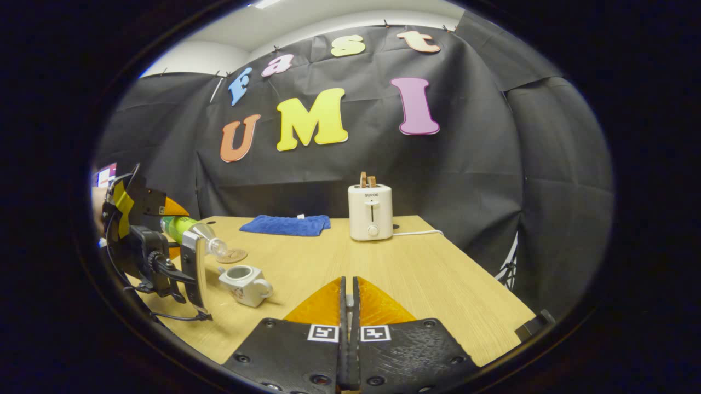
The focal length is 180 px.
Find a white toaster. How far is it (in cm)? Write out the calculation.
Location: (368, 198)
Edge pixels: (349, 213), (392, 211)
Apparent size = sqrt((392 - 349)^2 + (213 - 211)^2) = 43 px
Actual size: about 12.5 cm
Depth = focal length * actual size / apparent size = 180 * 12.5 / 43 = 52.3 cm
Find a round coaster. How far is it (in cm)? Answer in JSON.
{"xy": [234, 255], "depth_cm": 39.4}
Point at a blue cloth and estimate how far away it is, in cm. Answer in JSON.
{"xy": [269, 225], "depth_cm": 66.1}
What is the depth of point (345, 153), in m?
0.73
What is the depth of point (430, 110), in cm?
56.7
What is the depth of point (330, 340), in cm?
6.2
